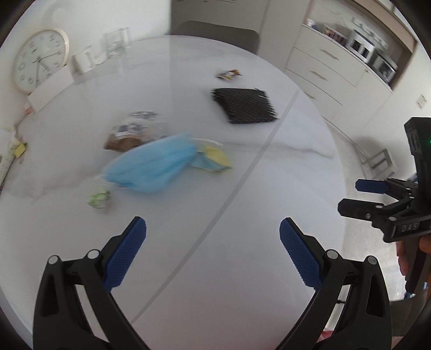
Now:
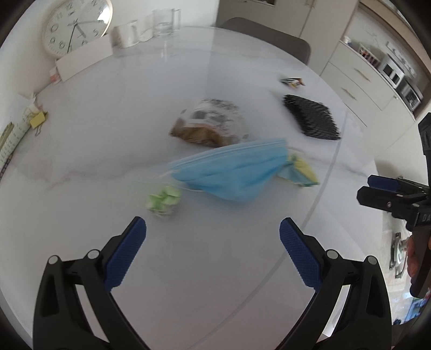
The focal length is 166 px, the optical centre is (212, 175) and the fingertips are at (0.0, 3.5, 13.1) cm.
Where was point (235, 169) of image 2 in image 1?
[139, 166]
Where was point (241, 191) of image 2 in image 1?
[147, 183]
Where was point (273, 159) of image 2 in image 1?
[175, 153]
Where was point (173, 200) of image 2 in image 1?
[103, 196]
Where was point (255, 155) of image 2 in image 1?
[154, 152]
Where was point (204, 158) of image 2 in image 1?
[117, 161]
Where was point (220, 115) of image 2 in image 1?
[137, 125]
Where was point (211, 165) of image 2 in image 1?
[121, 166]
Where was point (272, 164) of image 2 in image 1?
[176, 157]
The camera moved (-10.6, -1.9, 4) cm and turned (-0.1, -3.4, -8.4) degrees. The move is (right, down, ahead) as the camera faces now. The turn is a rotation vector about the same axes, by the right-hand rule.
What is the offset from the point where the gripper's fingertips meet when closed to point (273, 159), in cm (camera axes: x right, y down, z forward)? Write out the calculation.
In image 1: (175, 153)
Lens distortion: small
Without the rotation = (175, 153) rotated by (0.1, 3.4, 8.4) degrees = (189, 149)
Shift in x = 189 - 273 = -84 px
Pixels from centre = 189 - 212 = -23 px
Depth = (focal length · move right - pixels from centre · move ahead) / shift = (166 · (-10.6) - (-23) · 4) / (-84) = (-1759.6 - (-92)) / (-84) = -1667.6 / (-84) = 19.9 cm
Right of the camera ≈ 7.6 cm
Down from the camera ≈ -2.0 cm
Offset = (right, down, depth) - fingertips = (7.6, -2.0, 19.9) - (0.0, 3.5, 13.1) = (7.6, -5.5, 6.8) cm
Would the fingertips close on that exact spot? no
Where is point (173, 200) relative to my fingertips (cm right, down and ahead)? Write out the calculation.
In image 1: (103, 196)
Lens distortion: too large to triangulate
Estimated depth ≈ 17.2 cm
Right of the camera = (x - centre x) · depth / focal length = (173 - 212) · 17.2 / 166 = -4.0 cm
Down from the camera = (y - centre y) · depth / focal length = (200 - 175) · 17.2 / 166 = 2.6 cm
Offset = (right, down, depth) - fingertips = (-4.0, 2.6, 17.2) - (0.0, 3.5, 13.1) = (-4.0, -0.9, 4.1) cm
Would the fingertips close on that exact spot? no
